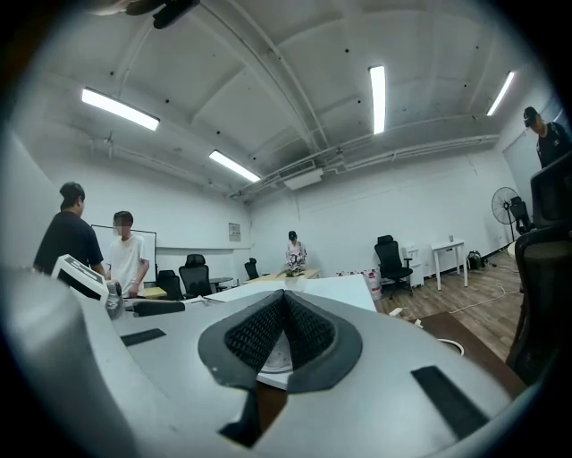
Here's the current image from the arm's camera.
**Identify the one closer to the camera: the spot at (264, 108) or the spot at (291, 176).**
The spot at (264, 108)

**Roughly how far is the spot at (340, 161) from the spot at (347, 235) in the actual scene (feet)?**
Roughly 6 ft

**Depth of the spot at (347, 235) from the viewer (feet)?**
Roughly 10 ft

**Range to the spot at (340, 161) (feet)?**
Roughly 9 ft

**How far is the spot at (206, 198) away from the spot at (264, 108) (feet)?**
Roughly 9 ft

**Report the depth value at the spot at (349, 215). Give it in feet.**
Roughly 10 ft

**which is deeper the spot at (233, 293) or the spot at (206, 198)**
The spot at (206, 198)

